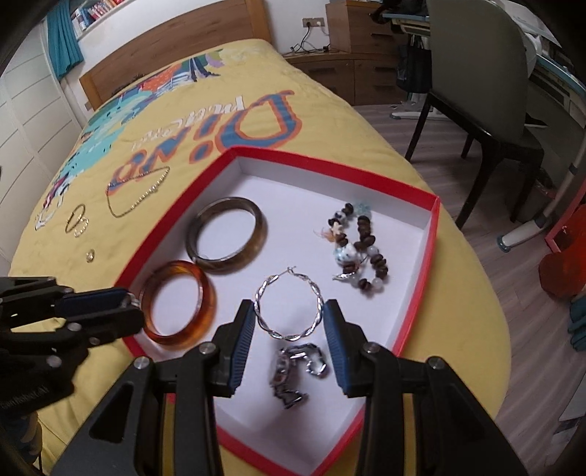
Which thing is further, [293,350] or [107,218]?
[107,218]

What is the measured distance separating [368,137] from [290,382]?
307mm

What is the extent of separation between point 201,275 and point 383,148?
0.267 metres

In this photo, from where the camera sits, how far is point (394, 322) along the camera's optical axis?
13.3 centimetres

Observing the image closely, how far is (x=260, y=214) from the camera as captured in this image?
0.193 meters

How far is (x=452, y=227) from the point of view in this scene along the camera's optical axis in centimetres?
17.8

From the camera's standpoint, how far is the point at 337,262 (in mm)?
163

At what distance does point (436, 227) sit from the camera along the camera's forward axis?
0.124 metres

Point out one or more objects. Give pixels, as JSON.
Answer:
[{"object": "dark bangle", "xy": [227, 234]}, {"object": "grey chair", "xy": [476, 73]}, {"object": "beaded bracelet", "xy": [357, 245]}, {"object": "headboard", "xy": [176, 44]}, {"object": "twisted silver hoop earring", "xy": [288, 305]}, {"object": "amber bangle", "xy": [178, 304]}]

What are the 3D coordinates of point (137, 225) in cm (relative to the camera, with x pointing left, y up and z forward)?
(18.7, 2.7, 23.1)

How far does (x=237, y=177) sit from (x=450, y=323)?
243 millimetres

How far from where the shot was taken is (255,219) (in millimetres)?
201

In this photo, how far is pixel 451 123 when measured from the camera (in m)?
1.117

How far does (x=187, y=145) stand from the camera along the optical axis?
0.984 feet

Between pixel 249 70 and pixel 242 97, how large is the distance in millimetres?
429

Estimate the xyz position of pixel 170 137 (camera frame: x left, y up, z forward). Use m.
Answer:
(0.228, 0.209, 0.350)

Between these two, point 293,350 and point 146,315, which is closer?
point 293,350

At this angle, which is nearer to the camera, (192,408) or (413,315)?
(192,408)
